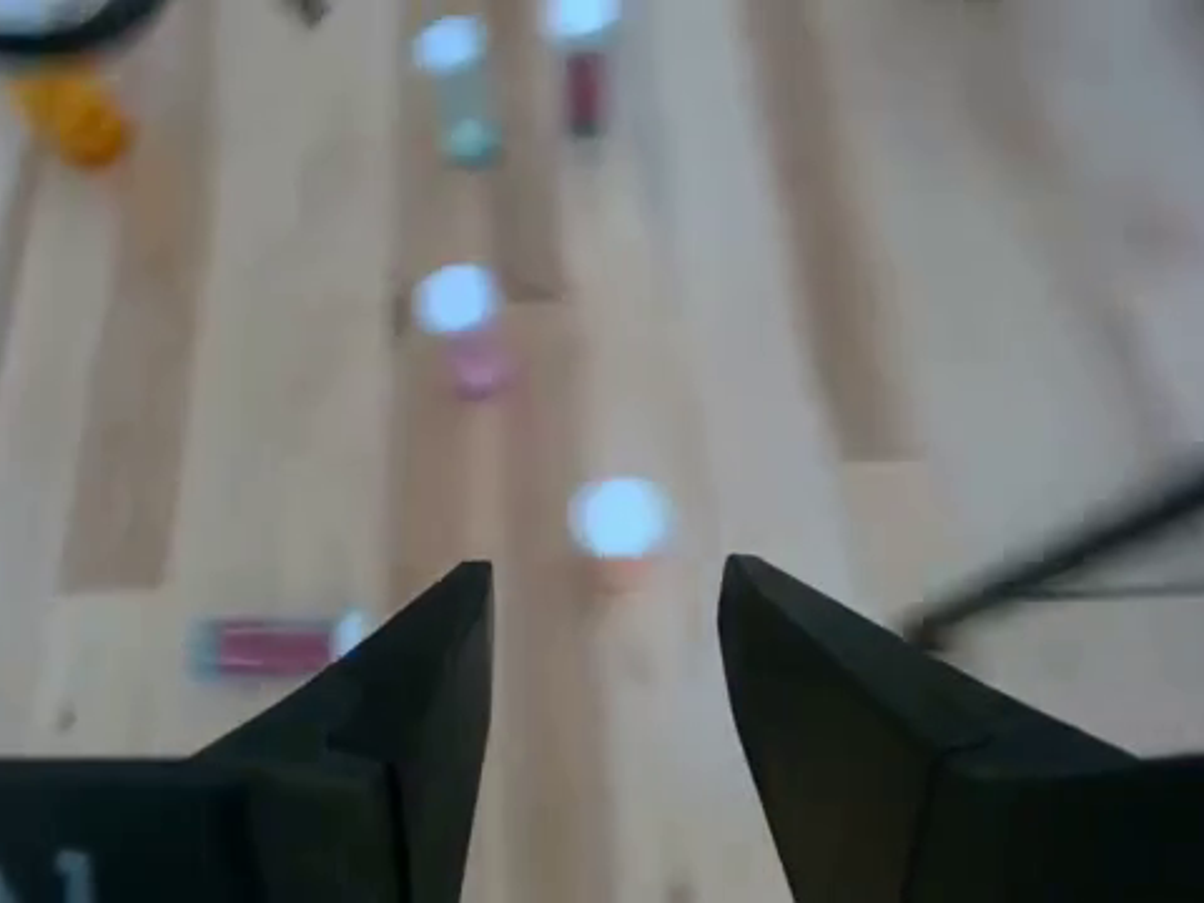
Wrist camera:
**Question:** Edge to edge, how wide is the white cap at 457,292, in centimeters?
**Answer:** Close to 2.9cm.

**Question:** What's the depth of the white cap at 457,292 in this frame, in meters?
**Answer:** About 0.286m from the camera.

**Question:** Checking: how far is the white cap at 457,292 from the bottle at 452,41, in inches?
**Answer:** My estimate is 4.7in.

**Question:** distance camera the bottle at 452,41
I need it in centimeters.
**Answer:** The bottle at 452,41 sits about 32.9cm away.

